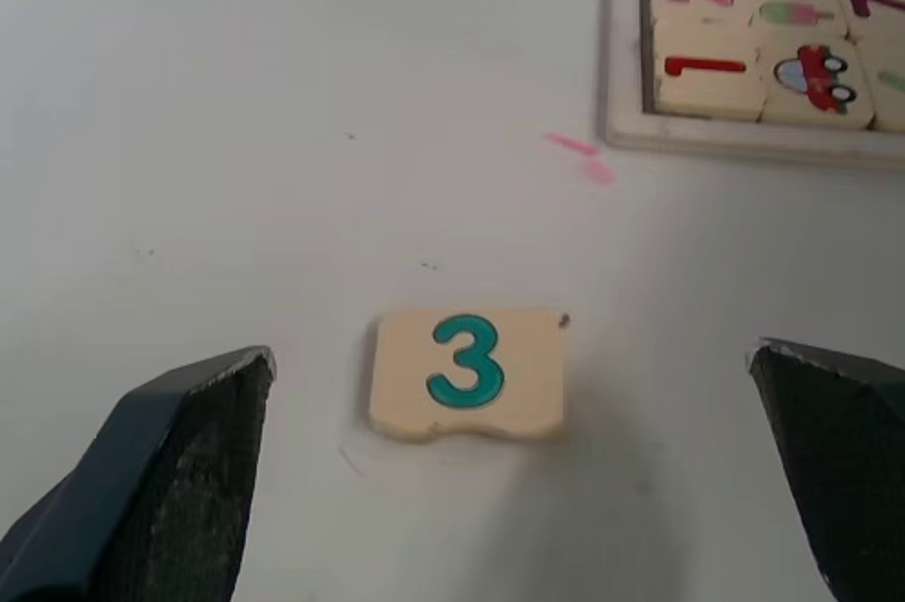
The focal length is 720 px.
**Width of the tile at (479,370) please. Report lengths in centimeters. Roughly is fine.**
4 centimeters

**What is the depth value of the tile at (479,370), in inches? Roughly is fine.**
5 inches

